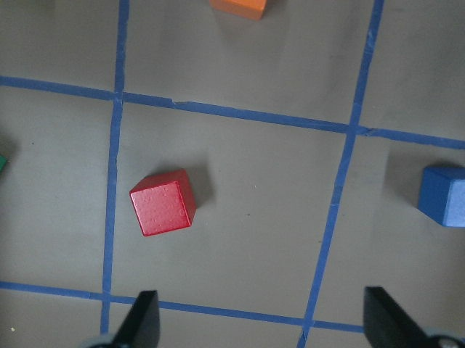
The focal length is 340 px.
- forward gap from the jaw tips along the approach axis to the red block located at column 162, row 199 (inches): 6.3
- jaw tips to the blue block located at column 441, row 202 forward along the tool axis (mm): 174
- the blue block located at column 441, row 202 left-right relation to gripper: right
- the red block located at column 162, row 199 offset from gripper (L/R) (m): 0.081 to the left
